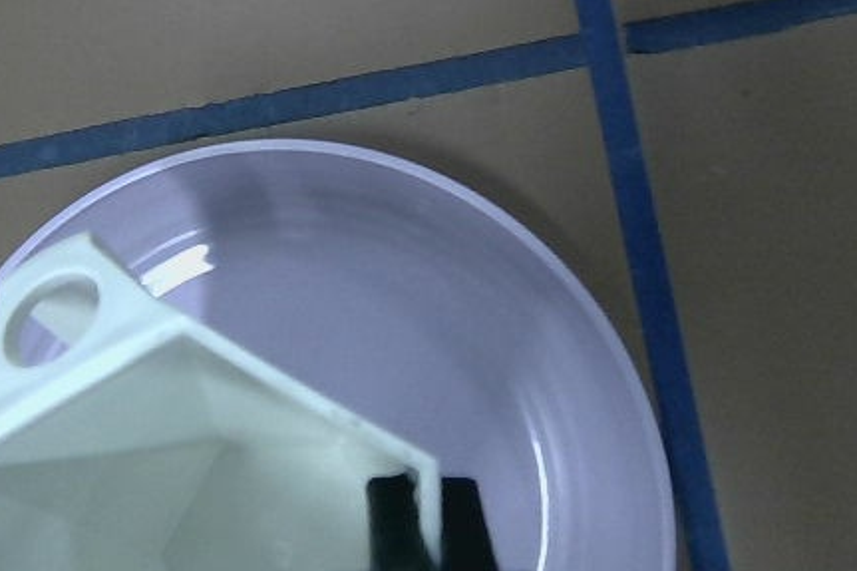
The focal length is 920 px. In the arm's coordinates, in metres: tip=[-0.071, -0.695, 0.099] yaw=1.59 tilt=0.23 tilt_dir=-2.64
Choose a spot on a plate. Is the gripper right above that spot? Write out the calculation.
Plate: pixel (348, 263)
Where the gripper would land: (445, 433)
Error right in the picture ≈ -0.026 m
Error up in the picture ≈ 0.048 m
Picture right, in the arm's axes = (cos(yaw), sin(yaw)) = (cos(1.59), sin(1.59)) = (-0.019, 1.000)
Picture up, in the arm's axes = (-sin(yaw), cos(yaw)) = (-1.000, -0.019)
Move = error right × picture right + error up × picture up = -0.026 × (-0.019, 1.000) + 0.048 × (-1.000, -0.019) = (-0.048, -0.027) m
Goal = tip + move = (-0.071, -0.695) + (-0.048, -0.027) = (-0.119, -0.722) m
Length of the move = √((-0.048)² + (-0.027)²) = 0.055 m
Lined up (within 0.02 m)? 0.055 ≥ 0.02, so no
